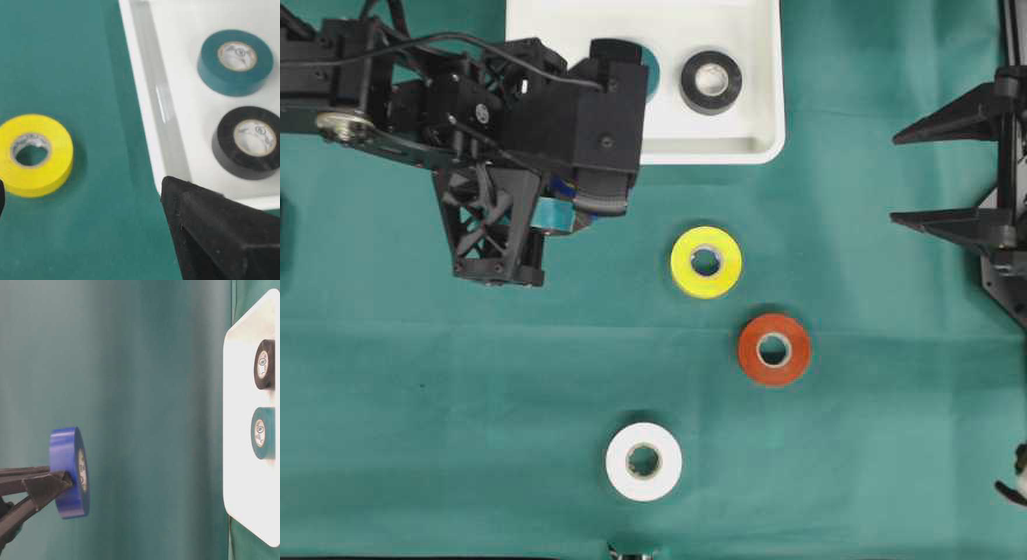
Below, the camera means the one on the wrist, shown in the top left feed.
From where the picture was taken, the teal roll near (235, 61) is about 44.2 cm away.
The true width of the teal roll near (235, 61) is 6.6 cm.
